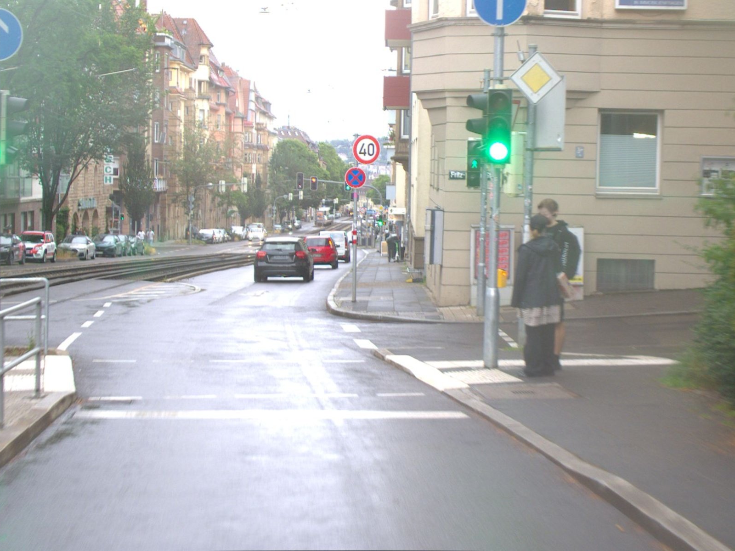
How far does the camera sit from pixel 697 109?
1140 inches

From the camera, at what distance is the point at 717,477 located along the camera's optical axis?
941 cm

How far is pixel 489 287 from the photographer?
28.9m

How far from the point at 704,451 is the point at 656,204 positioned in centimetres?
1880

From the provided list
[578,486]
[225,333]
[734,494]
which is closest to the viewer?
[734,494]

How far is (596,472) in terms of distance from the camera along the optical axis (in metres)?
9.75

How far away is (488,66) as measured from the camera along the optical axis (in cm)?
2871

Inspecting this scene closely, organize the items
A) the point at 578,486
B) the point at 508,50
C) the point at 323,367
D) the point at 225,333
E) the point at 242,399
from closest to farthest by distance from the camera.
the point at 578,486 → the point at 242,399 → the point at 323,367 → the point at 225,333 → the point at 508,50

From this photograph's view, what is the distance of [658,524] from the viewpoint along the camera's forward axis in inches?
325

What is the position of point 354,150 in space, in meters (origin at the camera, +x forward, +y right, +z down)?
(30.88, -0.25, -2.44)

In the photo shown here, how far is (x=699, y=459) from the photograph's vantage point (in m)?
10.1

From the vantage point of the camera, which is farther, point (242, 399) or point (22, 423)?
point (242, 399)

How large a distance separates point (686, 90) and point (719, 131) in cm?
96

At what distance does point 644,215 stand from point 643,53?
2.93 metres

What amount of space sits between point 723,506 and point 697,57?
70.5ft

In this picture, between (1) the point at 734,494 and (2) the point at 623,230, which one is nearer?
(1) the point at 734,494

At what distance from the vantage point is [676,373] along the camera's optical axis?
1564cm

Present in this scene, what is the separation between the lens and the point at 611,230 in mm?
29169

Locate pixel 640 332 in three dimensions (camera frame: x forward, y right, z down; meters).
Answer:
(23.93, 4.13, 0.86)

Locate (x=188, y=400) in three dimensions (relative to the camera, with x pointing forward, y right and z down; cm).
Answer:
(1440, -164, 114)

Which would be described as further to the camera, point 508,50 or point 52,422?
point 508,50

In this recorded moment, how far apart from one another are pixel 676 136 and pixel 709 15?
2245mm

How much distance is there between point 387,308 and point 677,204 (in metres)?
5.74
